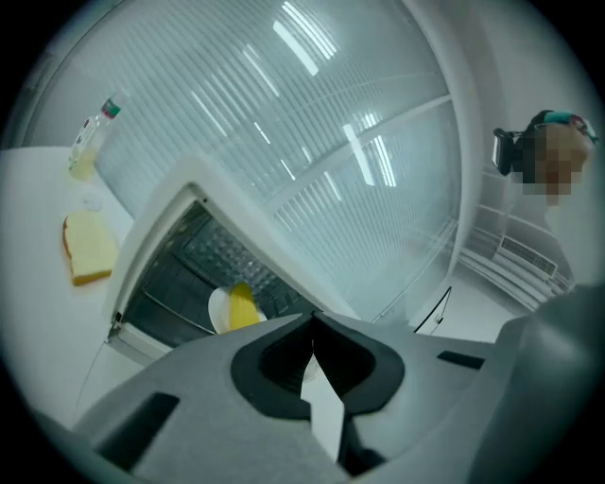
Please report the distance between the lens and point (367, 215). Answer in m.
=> Approximately 0.523 m.
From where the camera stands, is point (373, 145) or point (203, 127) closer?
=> The closer one is point (203, 127).
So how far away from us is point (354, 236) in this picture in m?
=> Roughly 0.541 m from the viewpoint.
